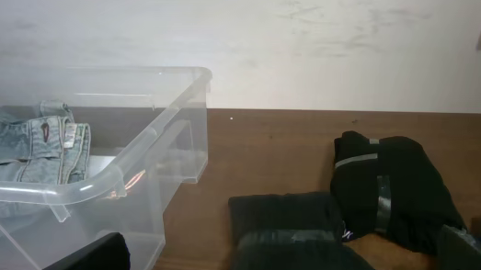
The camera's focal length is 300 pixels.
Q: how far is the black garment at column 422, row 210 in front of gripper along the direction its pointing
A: 6.5 inches.
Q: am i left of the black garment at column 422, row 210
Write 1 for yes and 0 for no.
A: 1
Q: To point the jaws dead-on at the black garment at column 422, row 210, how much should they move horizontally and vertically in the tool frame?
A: Right by 5.9 inches and down by 4.5 inches.
